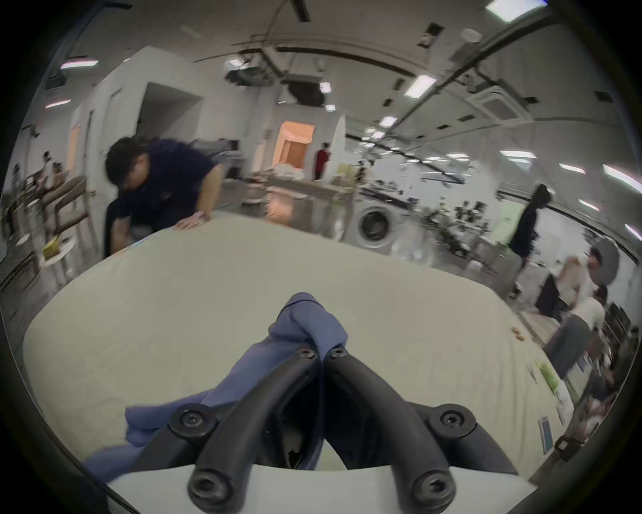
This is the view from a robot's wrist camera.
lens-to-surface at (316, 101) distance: 16 feet.
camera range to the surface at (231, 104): 13 feet.
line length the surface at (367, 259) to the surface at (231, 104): 21 feet.
